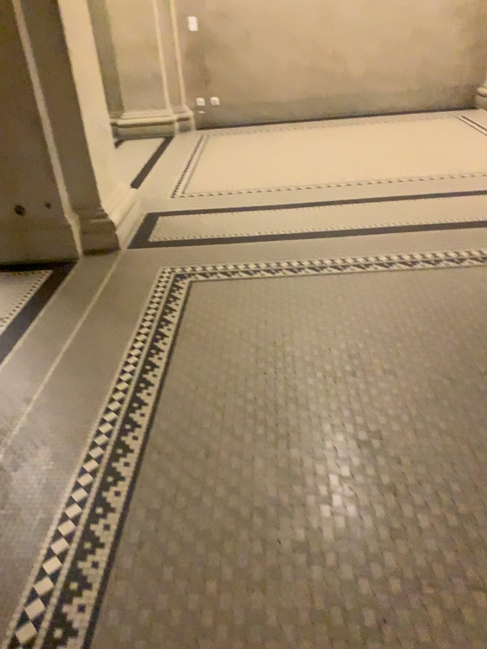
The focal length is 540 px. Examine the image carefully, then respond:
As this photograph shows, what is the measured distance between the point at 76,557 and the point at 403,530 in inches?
36.0

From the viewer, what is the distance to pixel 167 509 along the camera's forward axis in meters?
1.61

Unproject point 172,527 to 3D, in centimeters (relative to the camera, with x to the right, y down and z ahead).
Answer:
(-20, 61, 156)

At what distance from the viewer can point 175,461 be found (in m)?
1.78

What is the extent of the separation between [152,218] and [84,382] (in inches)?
78.5

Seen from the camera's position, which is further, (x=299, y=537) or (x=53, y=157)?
(x=53, y=157)

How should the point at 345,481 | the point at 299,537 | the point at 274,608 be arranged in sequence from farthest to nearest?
the point at 345,481 → the point at 299,537 → the point at 274,608

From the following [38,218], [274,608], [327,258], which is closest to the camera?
[274,608]

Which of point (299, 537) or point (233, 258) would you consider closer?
point (299, 537)

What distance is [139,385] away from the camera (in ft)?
7.09

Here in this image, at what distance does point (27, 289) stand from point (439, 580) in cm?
253

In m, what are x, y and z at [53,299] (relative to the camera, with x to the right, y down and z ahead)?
(-1.02, -0.10, 2.89)

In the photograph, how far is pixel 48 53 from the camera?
3008 mm

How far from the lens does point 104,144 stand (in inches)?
142

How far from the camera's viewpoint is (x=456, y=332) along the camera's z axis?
2328mm

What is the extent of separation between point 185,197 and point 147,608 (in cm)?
339

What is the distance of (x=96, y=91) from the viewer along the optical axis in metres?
3.49

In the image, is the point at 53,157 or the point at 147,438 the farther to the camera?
the point at 53,157

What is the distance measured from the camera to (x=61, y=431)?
1960 millimetres

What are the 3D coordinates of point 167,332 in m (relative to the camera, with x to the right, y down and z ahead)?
(-0.35, 0.07, 2.50)

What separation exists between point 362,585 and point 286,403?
76 cm

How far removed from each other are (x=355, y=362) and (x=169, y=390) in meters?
0.76

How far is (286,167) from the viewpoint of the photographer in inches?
187
